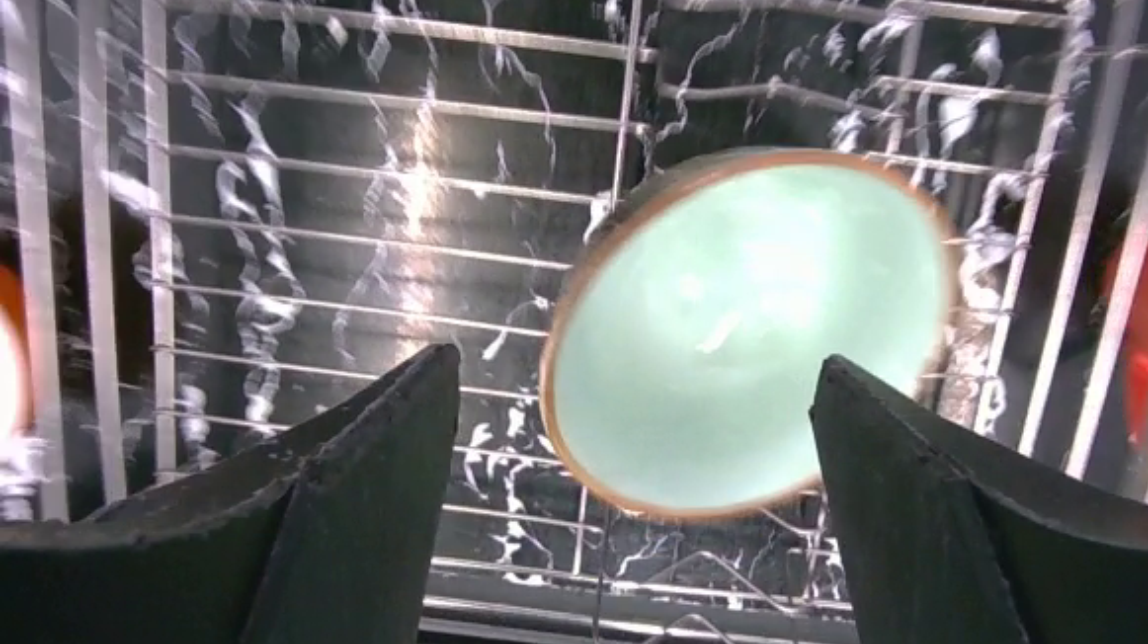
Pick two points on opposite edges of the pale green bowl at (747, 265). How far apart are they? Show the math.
Actual size ≈ 11.6 cm
Edge pixels: (573, 472), (899, 179)
Apparent size = √((899 - 573)² + (472 - 179)²) = 438 px
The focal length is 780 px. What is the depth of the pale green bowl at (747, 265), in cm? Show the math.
Distance from the camera = focal length × actual size / apparent size = 780 × 11.6 / 438 = 20.7 cm
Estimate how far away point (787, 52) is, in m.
0.328
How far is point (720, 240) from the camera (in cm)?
21.7
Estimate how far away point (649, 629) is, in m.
0.394
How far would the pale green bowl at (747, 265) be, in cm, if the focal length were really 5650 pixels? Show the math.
Distance from the camera = focal length × actual size / apparent size = 5650 × 11.6 / 438 = 149.6 cm
